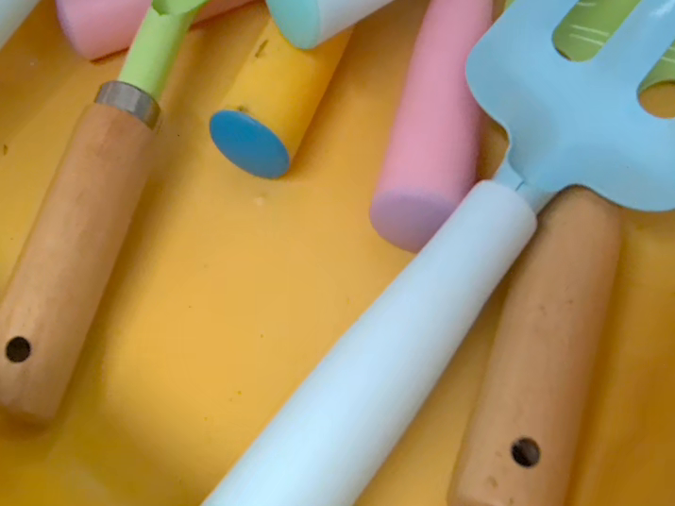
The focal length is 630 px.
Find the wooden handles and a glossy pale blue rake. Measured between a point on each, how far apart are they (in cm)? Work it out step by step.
Wooden handles: at (71, 261), depth ~ 14.9 cm
Glossy pale blue rake: at (590, 124), depth ~ 14.2 cm
Difference in the image plane ~ 12.3 cm
Depth difference = 14.9 - 14.2 = 0.7 cm
Straight-line distance = sqrt(difference in the image plane**2 + depth difference**2) = sqrt(12.3**2 + 0.7**2) = 12.3 cm
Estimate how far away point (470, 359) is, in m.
0.15
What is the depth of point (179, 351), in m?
0.16
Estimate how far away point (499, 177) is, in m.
0.15
